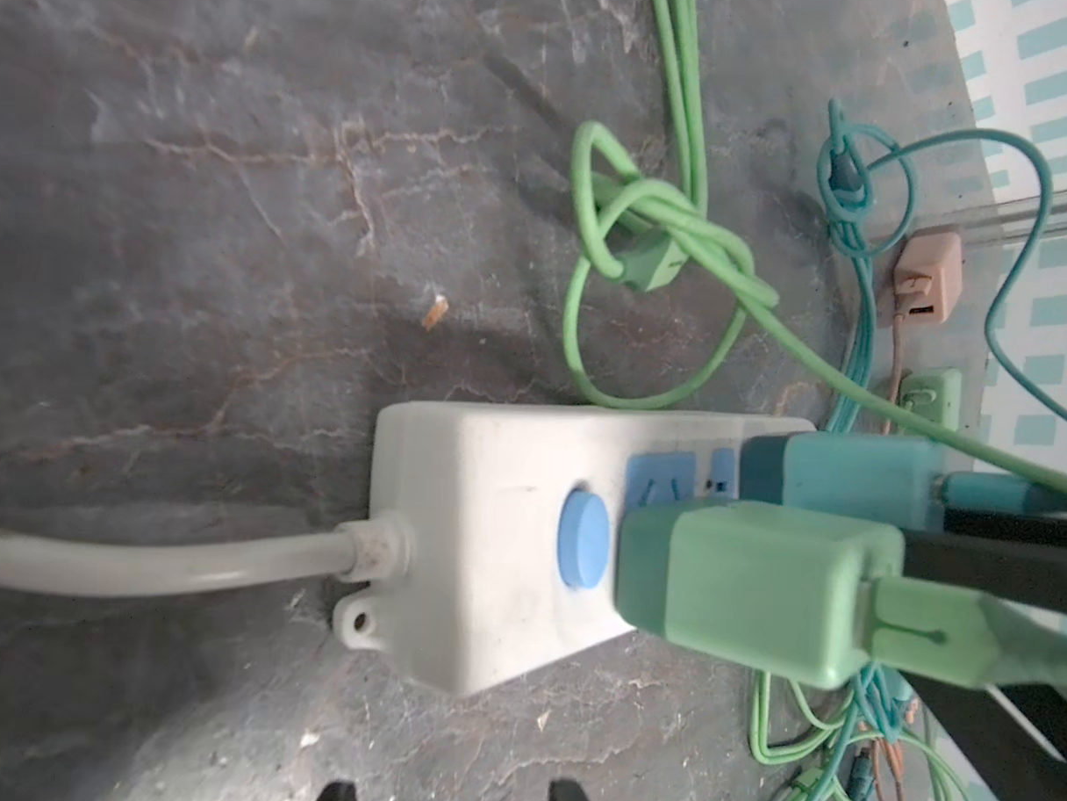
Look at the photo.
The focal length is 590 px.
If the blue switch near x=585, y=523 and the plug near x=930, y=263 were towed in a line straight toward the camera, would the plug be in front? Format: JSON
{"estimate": "no"}
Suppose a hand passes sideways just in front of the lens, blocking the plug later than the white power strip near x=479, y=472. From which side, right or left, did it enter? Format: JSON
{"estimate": "left"}
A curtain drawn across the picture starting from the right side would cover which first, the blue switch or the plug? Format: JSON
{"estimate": "the plug"}
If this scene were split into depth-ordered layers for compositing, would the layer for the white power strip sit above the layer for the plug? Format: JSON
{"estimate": "yes"}
